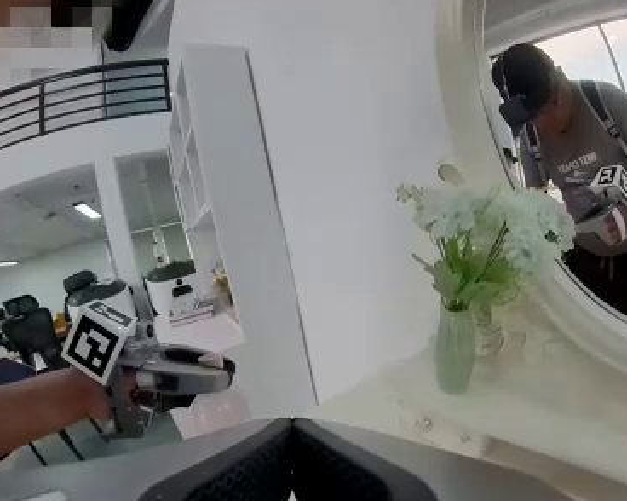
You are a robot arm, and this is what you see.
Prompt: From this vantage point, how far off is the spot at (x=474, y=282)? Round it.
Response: 27 cm.

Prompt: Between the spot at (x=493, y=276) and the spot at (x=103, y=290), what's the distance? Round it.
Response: 242 cm.

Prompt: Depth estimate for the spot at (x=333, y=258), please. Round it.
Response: 76 cm.

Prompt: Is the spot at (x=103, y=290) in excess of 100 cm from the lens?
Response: Yes.

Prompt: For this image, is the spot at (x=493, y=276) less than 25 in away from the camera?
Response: Yes.

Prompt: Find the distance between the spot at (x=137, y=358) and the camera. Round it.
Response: 22 cm.

